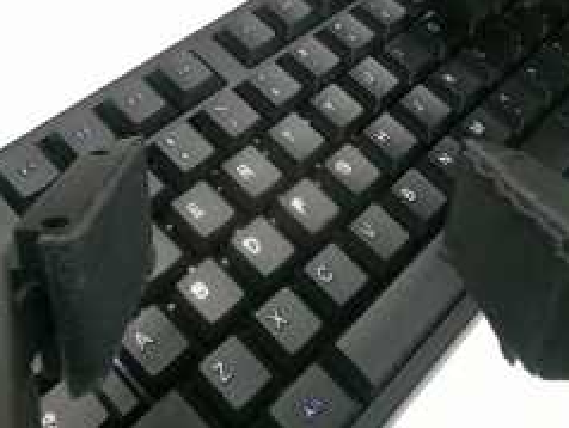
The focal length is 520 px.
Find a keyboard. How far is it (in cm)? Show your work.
Pixel: (304, 111)
Opposite edges: (209, 24), (422, 376)
Apparent span = √((422 - 209)² + (376 - 24)²) = 411 px
Actual span ≈ 13.1 cm
Distance from the camera = focal length × actual span / apparent span = 520 × 13.1 / 411 = 16.6 cm
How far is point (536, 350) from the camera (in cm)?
8.3
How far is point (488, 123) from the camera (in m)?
0.171
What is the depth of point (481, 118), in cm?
17.1
